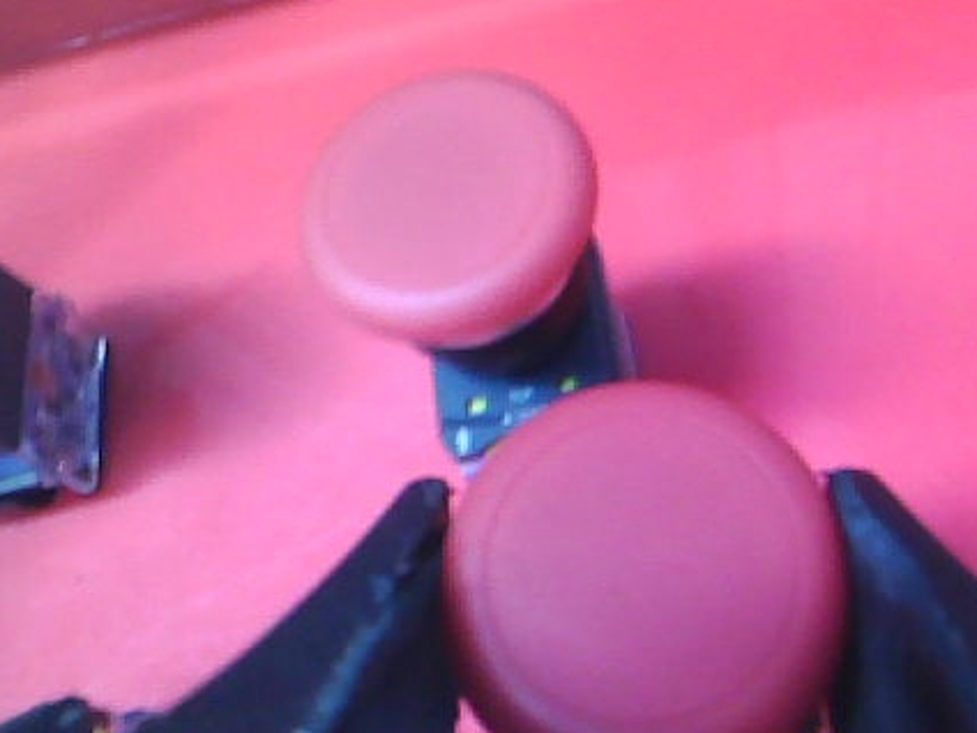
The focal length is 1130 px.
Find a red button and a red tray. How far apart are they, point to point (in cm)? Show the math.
Red button: at (646, 584), depth ≈ 9.6 cm
Red tray: at (962, 58), depth ≈ 23.2 cm
Offset across the image ≈ 9.4 cm
Depth offset = 23.2 - 9.6 = 13.6 cm
Straight-line distance = √(offset across the image² + depth offset²) = √(9.4² + 13.6²) = 16.5 cm
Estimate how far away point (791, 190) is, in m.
0.223
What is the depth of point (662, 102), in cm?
23.7
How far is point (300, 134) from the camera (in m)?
0.247
